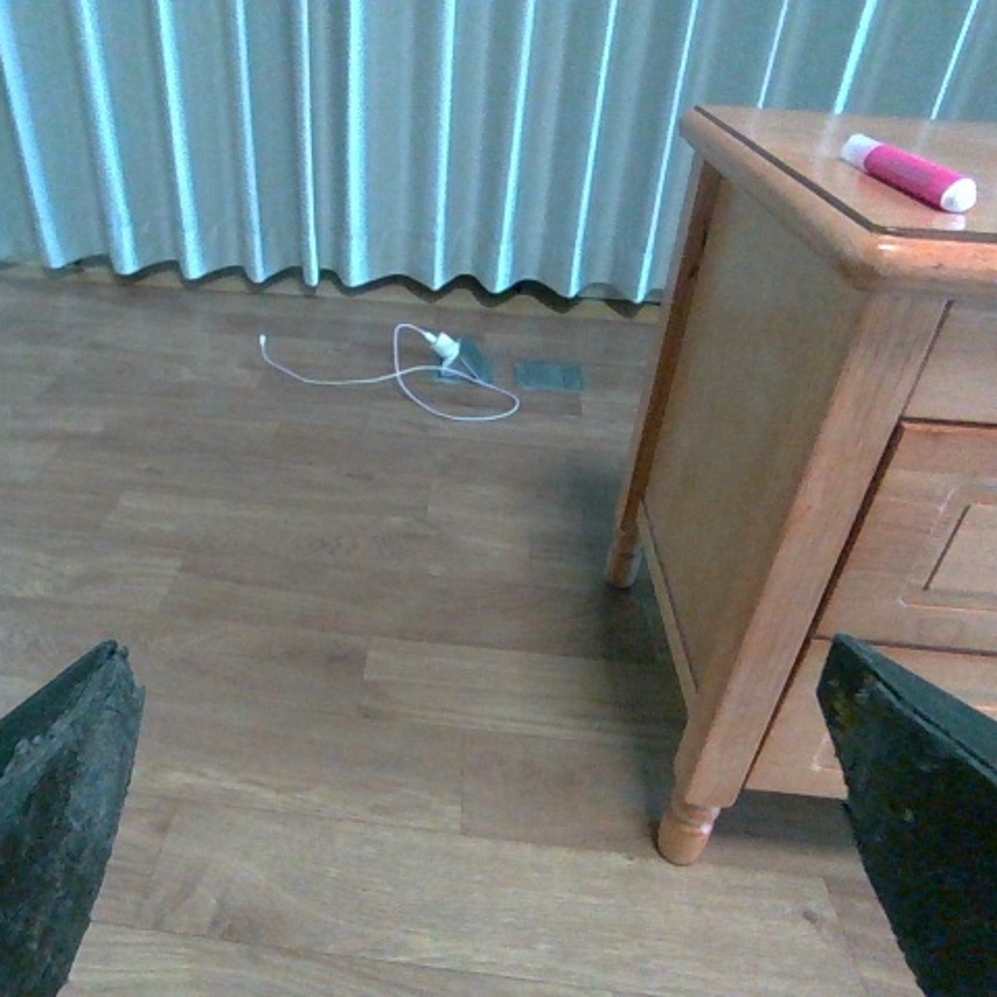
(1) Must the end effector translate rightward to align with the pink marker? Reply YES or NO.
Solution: YES
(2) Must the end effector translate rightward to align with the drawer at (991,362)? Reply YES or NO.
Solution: YES
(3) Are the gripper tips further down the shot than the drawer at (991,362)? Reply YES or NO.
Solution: YES
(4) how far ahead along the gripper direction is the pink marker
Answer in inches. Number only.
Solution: 13.8
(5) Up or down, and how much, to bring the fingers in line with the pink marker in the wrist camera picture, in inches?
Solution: up 0.1
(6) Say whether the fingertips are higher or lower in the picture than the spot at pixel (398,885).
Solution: higher
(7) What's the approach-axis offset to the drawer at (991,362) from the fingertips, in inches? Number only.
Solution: 12.3
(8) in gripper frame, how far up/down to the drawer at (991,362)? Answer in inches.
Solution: down 2.9
